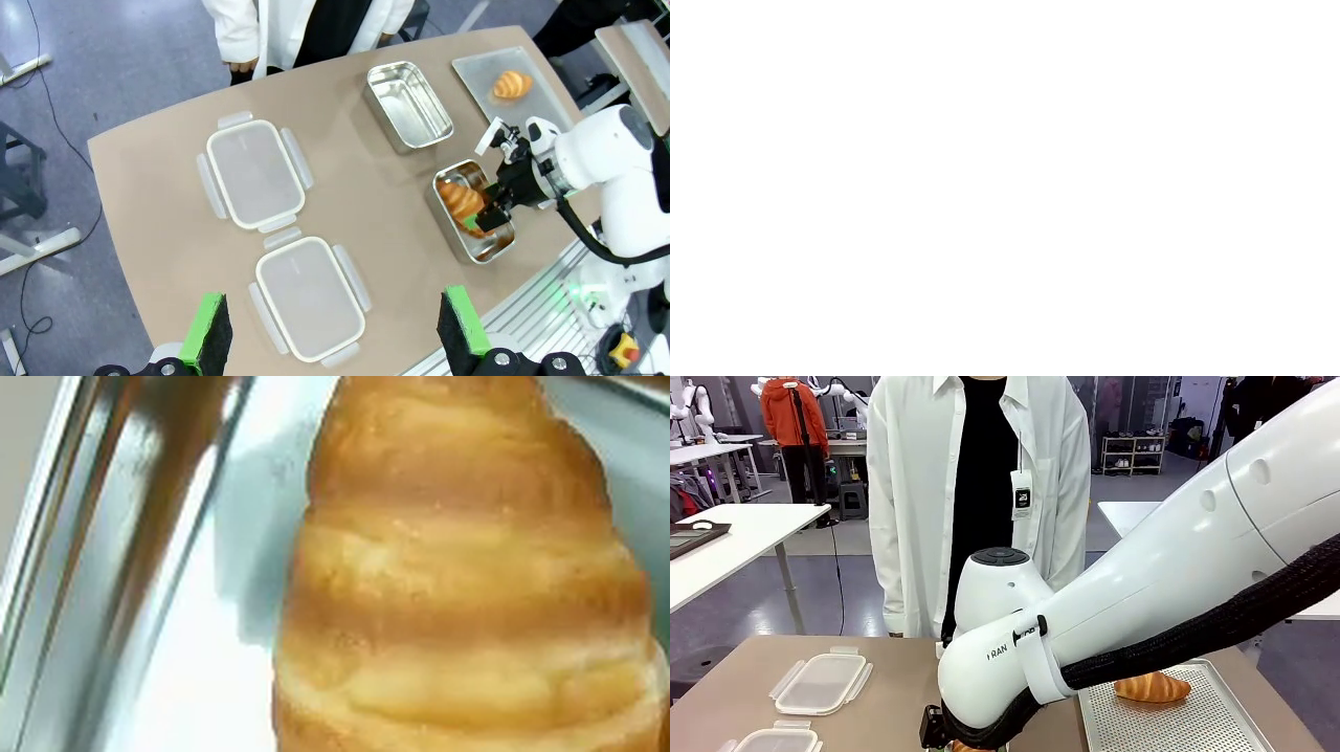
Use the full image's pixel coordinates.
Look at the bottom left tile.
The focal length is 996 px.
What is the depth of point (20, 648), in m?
0.15
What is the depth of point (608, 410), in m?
0.17
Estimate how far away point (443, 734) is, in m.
0.15
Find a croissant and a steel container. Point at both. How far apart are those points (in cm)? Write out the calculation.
Croissant: at (465, 648), depth ≈ 14.9 cm
Steel container: at (92, 539), depth ≈ 15.6 cm
Offset in the image plane ≈ 6.2 cm
Depth offset = 15.6 − 14.9 = 0.7 cm
Distance = √(offset in the image plane² + depth offset²) = √(6.2² + 0.7²) = 6.2 cm
